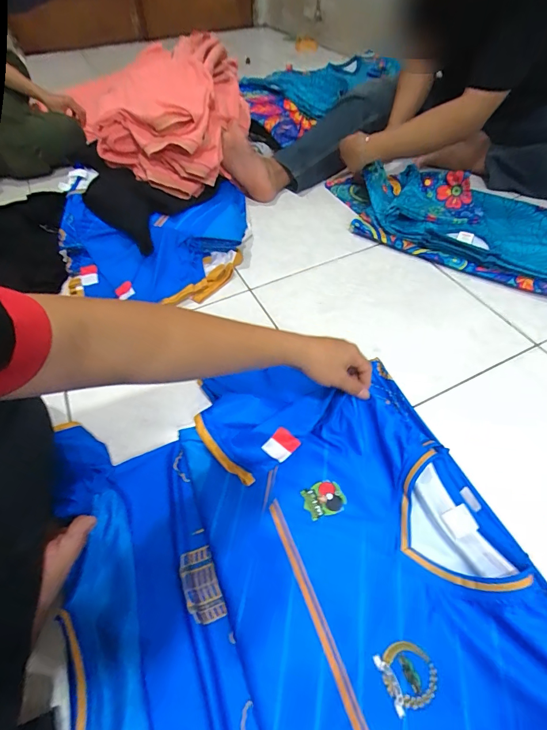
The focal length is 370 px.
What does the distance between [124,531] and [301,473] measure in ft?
0.82

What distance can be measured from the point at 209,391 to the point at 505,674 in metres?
0.49

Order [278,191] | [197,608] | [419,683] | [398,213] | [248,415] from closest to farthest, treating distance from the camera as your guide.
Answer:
[419,683] < [197,608] < [248,415] < [398,213] < [278,191]

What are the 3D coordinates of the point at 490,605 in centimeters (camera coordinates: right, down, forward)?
(23.2, 25.6, 39.8)

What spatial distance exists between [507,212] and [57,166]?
1328mm

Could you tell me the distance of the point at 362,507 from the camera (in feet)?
1.64

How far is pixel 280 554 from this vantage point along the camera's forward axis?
47.7 cm

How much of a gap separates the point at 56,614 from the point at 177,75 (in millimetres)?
1213

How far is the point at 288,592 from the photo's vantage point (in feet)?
1.49

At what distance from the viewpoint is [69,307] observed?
0.34 meters

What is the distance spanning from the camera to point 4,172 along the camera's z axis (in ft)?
4.01

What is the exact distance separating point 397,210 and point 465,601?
2.699ft

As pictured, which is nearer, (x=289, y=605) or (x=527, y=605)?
(x=527, y=605)

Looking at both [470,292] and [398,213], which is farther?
[398,213]

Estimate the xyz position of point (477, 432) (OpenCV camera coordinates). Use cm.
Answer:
(34.5, 11.4, 63.1)

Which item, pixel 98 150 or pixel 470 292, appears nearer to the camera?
pixel 470 292

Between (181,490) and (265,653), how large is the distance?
0.735 feet

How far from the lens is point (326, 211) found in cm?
99.6

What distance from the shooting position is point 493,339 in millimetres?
705

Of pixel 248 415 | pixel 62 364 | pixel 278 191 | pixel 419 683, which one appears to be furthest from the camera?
pixel 278 191

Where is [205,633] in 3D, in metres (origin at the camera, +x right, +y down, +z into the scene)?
(-0.079, 0.309, 0.431)

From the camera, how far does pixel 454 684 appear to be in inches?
14.81

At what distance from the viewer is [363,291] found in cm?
78.5
